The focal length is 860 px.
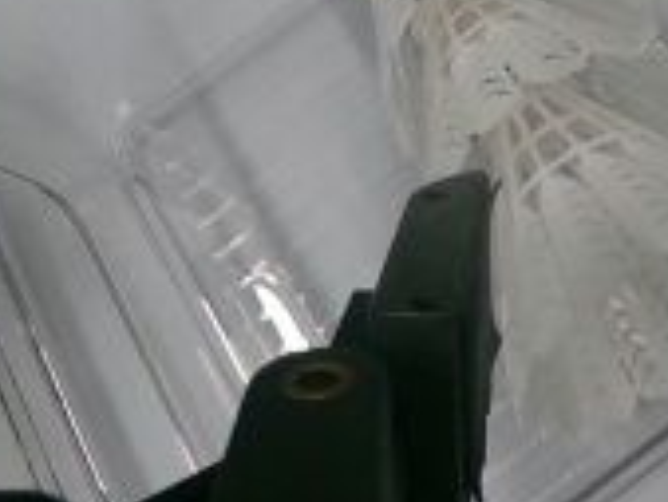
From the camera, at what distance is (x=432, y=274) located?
8.4cm

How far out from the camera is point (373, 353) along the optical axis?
0.078 m

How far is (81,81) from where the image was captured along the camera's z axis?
0.872 feet

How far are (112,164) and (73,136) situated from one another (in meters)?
0.017

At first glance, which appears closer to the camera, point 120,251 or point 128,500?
point 128,500

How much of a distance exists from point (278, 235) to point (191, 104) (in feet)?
0.161

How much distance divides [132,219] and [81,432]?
2.18 inches

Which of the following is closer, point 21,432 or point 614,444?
point 614,444

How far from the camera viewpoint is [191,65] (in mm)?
251

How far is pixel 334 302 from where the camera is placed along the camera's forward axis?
211mm

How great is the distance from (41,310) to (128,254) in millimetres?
28

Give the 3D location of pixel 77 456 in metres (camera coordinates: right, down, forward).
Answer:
(-0.061, 0.051, 0.233)

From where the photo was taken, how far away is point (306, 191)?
0.223 meters

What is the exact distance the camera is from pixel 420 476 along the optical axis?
8.0 cm

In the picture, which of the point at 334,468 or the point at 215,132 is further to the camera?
the point at 215,132

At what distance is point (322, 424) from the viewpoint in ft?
0.228

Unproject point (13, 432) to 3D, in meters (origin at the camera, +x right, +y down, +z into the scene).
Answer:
(-0.079, 0.046, 0.243)

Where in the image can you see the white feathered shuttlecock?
[535,128]
